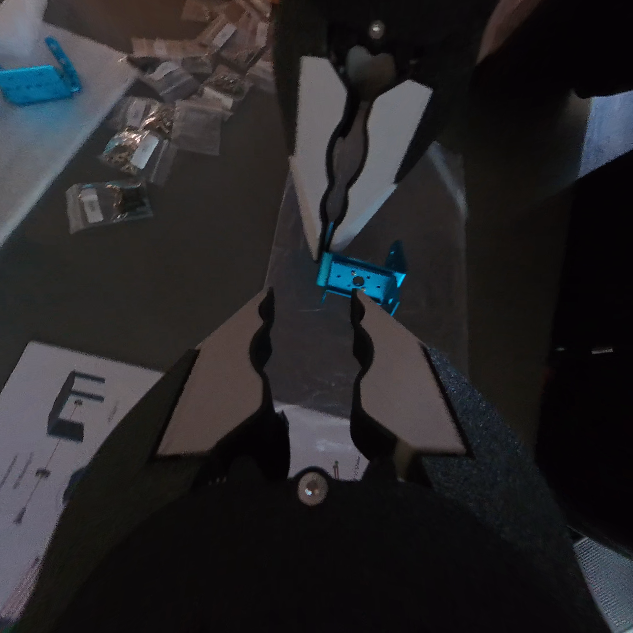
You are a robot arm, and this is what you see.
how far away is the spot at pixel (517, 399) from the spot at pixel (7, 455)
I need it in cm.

approx 36.0 centimeters

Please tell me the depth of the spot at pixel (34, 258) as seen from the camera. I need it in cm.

It's roughly 19.9 centimeters from the lens.

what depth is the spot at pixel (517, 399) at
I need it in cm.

Close to 21.8 centimeters.

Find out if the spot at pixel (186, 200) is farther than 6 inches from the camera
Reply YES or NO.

YES

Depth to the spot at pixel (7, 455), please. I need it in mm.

It's 164 millimeters away.

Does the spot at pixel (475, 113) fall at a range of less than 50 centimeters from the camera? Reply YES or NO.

YES

